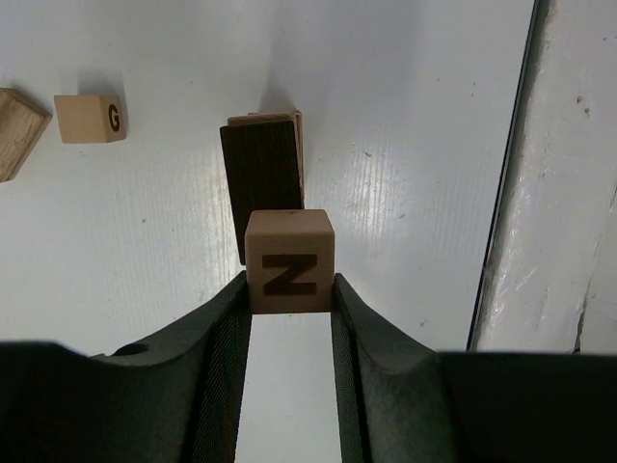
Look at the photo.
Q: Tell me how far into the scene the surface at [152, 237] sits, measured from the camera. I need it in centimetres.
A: 29.8 cm
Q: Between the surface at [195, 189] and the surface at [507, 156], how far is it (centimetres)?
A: 24.4 cm
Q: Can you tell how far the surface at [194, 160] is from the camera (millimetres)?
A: 281 mm
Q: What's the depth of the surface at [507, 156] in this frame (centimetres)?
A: 29.3 cm
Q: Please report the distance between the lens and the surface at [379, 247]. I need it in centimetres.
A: 31.2 cm
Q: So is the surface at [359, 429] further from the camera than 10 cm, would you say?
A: nope
